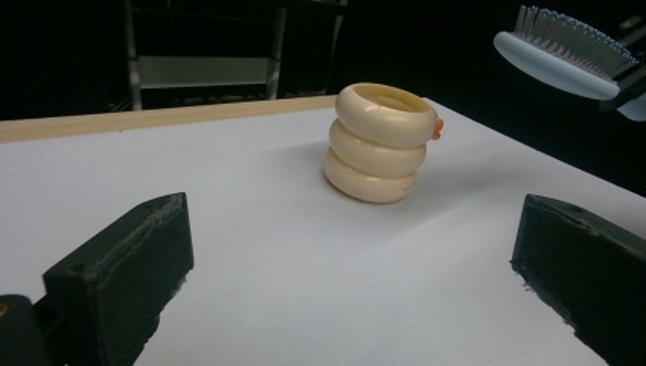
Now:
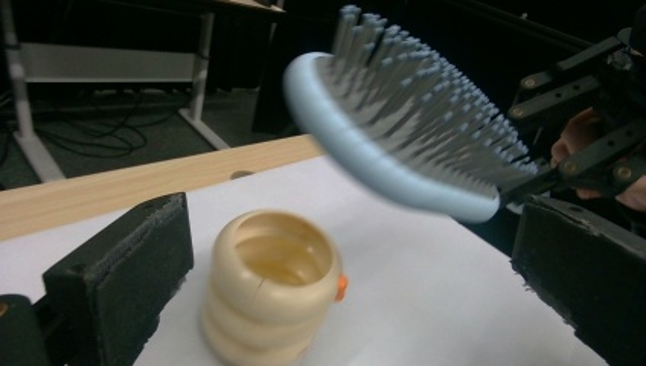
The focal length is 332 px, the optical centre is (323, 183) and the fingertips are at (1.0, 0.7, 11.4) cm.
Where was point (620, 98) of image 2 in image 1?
out of view
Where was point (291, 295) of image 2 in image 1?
[401, 116]
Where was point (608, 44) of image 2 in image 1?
out of view
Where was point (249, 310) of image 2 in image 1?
[369, 133]
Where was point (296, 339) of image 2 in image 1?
[401, 170]
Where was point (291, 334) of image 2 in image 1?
[399, 162]
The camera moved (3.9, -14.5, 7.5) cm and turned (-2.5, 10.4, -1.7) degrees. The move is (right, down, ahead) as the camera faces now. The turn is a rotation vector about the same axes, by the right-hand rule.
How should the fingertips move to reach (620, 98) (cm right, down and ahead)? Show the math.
Same point in image 1: out of view, so can't triangulate
Depth by eye ≈ 17.4 cm
Right of the camera ≈ 15.8 cm
Down from the camera ≈ -4.5 cm
From the fingertips = (right, down, depth) - fingertips = (15.8, -4.5, 17.4) - (1.0, 0.7, 11.4) = (14.8, -5.2, 6.0) cm
Between the fingers? no
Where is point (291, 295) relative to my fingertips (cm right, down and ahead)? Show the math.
Same point in image 1: (401, 116)
Lens distortion: small
Corrected for the turn = (401, 116) rotated by (2.5, -10.4, 1.7) degrees = (342, 104)
Disparity in y = 104 - 295 = -191 px
Pixels from centre = 104 - 183 = -79 px
Depth = (focal length * move down - pixels from centre * move ahead) / disparity = (332 * (-14.5) - (-79) * 7.5) / (-191) = (-4814 - (-592.5)) / (-191) = -4221.5 / (-191) = 22.1 cm
Right of the camera = (x - centre x) * depth / focal length = (291 - 323) * 22.1 / 332 = -2.1 cm
Down from the camera = (y - centre y) * depth / focal length = (295 - 183) * 22.1 / 332 = 7.5 cm
From the fingertips = (right, down, depth) - fingertips = (-2.1, 7.5, 22.1) - (1.0, 0.7, 11.4) = (-3.1, 6.8, 10.7) cm
Between the fingers? no
